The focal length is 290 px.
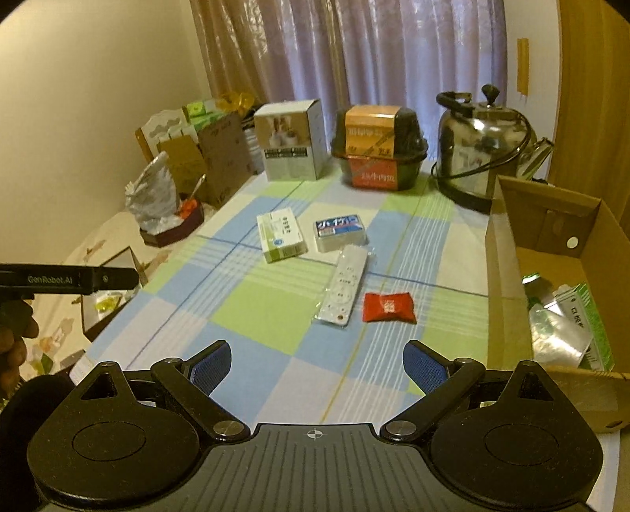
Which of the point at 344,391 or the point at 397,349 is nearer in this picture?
the point at 344,391

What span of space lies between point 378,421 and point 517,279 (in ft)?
0.661

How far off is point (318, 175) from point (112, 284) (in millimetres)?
587

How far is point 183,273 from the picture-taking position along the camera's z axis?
51.0 cm

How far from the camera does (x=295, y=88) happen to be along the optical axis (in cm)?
146.4

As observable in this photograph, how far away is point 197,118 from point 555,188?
1.535 meters

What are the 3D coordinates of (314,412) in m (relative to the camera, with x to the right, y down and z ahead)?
(0.000, 0.152, 0.297)

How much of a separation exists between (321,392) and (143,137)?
1517 millimetres

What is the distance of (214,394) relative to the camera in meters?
0.325

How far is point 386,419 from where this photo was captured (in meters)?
0.279

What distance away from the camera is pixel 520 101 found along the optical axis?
778 mm

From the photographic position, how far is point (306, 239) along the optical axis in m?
0.531

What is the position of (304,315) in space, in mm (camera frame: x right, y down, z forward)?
(-14, 58, 403)

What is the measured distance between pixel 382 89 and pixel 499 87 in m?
0.626

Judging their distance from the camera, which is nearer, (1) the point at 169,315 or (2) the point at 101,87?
(1) the point at 169,315

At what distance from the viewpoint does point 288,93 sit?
4.951 ft

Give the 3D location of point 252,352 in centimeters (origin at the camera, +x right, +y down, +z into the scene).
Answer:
(-8.1, 10.3, 36.8)

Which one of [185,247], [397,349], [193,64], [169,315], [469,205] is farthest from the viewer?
[193,64]

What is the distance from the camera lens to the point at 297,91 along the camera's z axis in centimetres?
146.9

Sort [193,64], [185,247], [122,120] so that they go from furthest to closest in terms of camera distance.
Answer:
[193,64] → [122,120] → [185,247]

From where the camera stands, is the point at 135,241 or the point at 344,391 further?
the point at 135,241

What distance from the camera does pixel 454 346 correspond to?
33.0 cm

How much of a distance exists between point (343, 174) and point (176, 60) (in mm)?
1780
